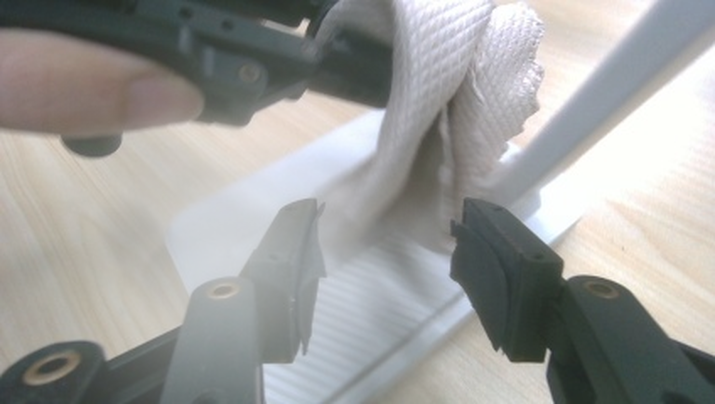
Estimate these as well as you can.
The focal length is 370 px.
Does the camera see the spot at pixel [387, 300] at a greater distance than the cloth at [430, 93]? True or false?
True.
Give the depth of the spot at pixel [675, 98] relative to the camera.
Maybe 23.5 cm.
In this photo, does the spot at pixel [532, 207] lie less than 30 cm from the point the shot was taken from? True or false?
True.
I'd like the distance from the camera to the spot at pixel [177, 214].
Looks like 19.4 cm.
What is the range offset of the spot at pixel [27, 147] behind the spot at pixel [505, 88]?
Roughly 11.0 cm farther from the camera.
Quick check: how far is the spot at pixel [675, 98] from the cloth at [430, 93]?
Roughly 22.4 cm.
